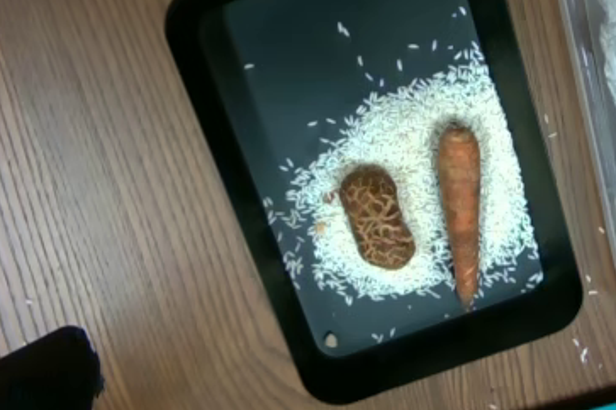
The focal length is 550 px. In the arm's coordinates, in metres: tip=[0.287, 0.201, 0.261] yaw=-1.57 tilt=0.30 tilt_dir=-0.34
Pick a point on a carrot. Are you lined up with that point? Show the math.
Carrot: pixel (457, 151)
Going straight down, the gripper lands at: (317, 145)
Gap right in the image ~ 0.084 m
Gap up in the image ~ 0.000 m
Image right, in the arm's axes = (cos(yaw), sin(yaw)) = (cos(-1.57), sin(-1.57)) = (0.001, -1.000)
Image up, in the arm's axes = (-sin(yaw), cos(yaw)) = (1.000, 0.001)
Move = gap right * image right + gap up * image up = 0.084 * (0.001, -1.000) + 0.000 * (1.000, 0.001) = (0.000, -0.084) m
New position = tip + move = (0.287, 0.201) + (0.000, -0.084) = (0.287, 0.117) m
Distance to move = sqrt(0.000**2 + (-0.084)**2) = 0.084 m
Lined up (within 0.02 m)? 0.084 >= 0.02, so no
